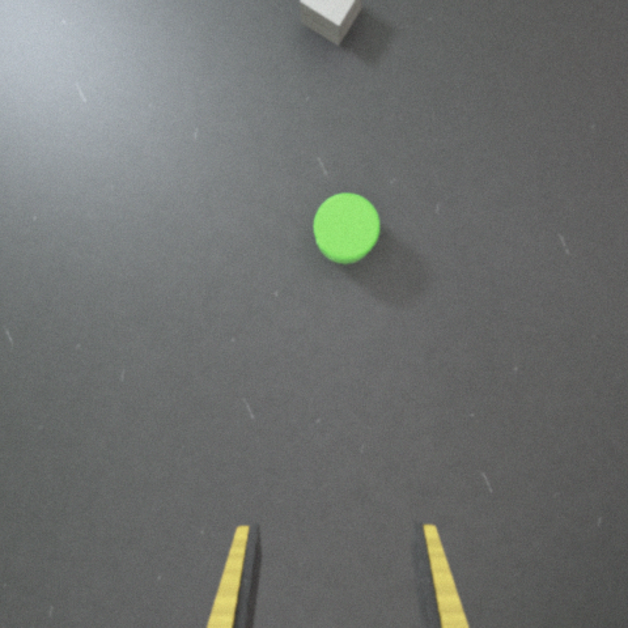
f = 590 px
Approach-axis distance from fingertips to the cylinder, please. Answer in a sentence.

That'd be 9.1 inches.

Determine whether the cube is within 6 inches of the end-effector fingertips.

No

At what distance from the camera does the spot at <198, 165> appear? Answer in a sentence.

The camera is 14.7 inches from the spot at <198, 165>.

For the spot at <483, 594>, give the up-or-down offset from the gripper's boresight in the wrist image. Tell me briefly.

9.4 inches down.

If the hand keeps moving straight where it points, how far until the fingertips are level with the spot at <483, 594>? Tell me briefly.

6.6 inches ahead.

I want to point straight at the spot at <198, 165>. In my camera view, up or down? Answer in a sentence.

Move up in the image.

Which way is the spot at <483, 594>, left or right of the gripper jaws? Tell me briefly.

Right, I think.

